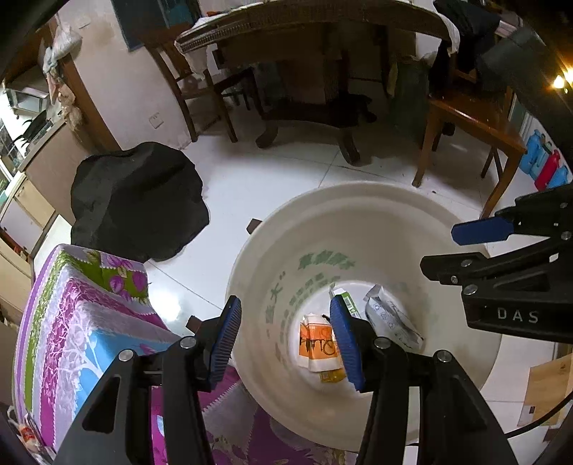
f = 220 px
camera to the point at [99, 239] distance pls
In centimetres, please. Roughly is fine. 69 cm
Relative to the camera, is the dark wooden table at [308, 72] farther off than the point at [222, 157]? no
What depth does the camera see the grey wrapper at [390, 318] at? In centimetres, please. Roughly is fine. 30 cm
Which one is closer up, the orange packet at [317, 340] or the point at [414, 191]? the point at [414, 191]
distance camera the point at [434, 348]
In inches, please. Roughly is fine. 9 in
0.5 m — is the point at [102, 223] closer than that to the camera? no
